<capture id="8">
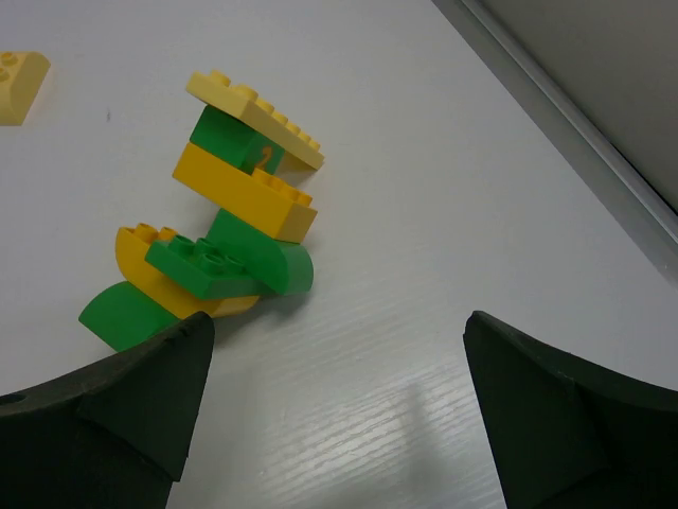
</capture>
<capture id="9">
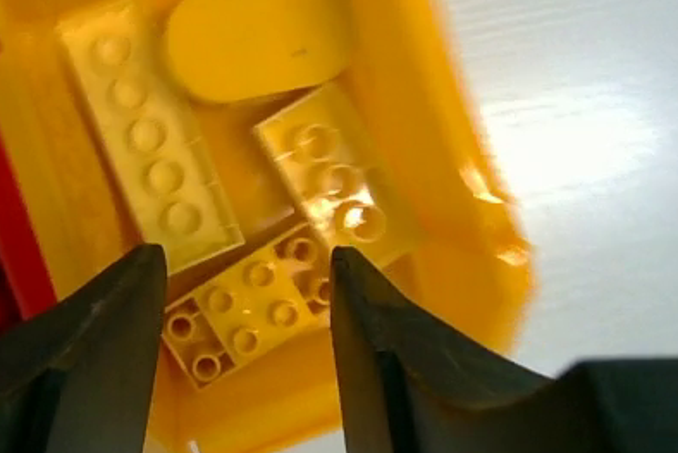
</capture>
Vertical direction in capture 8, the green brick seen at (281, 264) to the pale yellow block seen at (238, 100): up.
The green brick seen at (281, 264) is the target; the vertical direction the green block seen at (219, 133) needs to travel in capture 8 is down.
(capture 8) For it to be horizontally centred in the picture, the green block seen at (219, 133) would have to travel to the right.
